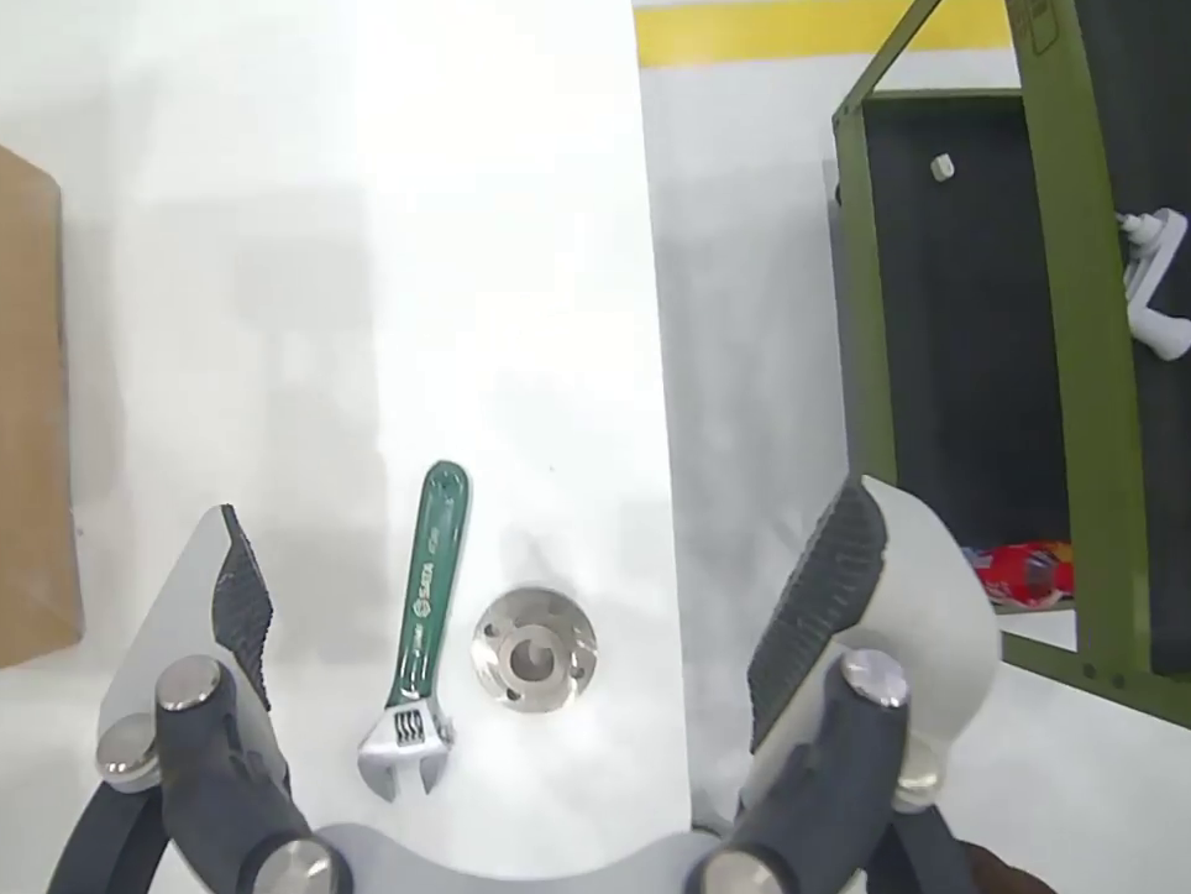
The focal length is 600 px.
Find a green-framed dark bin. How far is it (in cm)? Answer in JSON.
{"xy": [1002, 354], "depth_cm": 71.4}
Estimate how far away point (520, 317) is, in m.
0.274
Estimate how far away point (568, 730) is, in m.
0.274
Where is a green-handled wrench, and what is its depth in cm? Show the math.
Position in the image: (419, 625)
Opposite edges: (393, 799), (469, 481)
Span in the image = √((469 − 393)² + (799 − 481)²) = 327 px
Real span ≈ 15.4 cm
Distance from the camera = focal length × real span ÷ span in the image = 600 × 15.4 ÷ 327 = 28.3 cm
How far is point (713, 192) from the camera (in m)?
0.870
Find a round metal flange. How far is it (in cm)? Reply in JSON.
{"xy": [535, 651], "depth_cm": 25.7}
